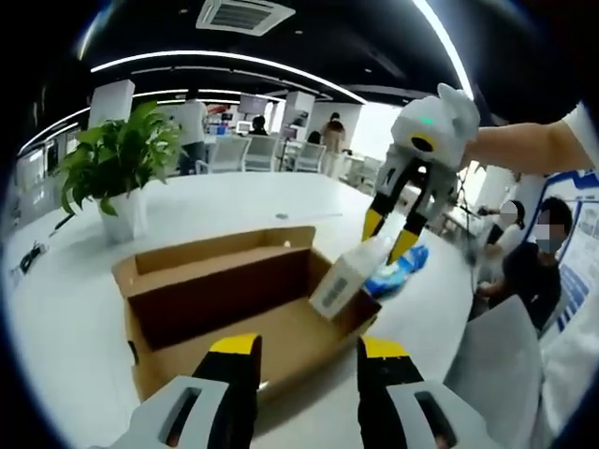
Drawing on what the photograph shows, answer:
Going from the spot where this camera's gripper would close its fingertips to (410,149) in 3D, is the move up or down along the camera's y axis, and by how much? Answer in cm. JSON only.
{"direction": "up", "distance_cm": 14.9}

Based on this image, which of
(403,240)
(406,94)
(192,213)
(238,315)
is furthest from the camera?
(406,94)

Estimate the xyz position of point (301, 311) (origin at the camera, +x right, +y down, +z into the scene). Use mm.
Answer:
(-13, 113, 319)

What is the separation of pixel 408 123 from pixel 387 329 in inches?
12.90

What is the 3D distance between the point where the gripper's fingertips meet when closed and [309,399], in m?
0.16

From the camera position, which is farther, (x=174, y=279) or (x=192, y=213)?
(x=192, y=213)

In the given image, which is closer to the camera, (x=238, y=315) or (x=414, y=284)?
(x=238, y=315)

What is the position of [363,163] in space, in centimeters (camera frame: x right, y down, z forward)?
(140.3, -208.4, 467.9)

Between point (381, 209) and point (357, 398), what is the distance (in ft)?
0.82

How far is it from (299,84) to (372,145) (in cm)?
293.2

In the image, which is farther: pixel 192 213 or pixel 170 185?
pixel 170 185

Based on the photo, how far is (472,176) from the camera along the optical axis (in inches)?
119.68

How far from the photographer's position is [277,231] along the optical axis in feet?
1.37

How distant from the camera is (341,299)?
6.29 inches

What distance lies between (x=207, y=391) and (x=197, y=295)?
207 millimetres

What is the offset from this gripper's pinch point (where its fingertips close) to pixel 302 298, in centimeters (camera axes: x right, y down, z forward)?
(-0.9, 4.8, 21.9)

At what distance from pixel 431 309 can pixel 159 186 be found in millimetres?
1066

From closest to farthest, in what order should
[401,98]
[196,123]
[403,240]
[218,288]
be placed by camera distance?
[403,240], [218,288], [196,123], [401,98]

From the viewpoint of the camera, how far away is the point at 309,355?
9.77 inches

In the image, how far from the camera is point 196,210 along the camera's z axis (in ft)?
1.80

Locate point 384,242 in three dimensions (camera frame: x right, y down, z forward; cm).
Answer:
(8.3, -0.1, 20.9)

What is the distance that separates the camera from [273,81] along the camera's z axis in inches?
177.81

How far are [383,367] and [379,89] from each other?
5494 mm

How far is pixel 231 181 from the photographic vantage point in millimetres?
860

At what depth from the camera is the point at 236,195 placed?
700mm

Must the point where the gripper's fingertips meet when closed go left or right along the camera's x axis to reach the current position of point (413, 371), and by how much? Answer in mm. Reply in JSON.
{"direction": "right", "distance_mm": 45}

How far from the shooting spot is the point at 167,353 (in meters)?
0.19
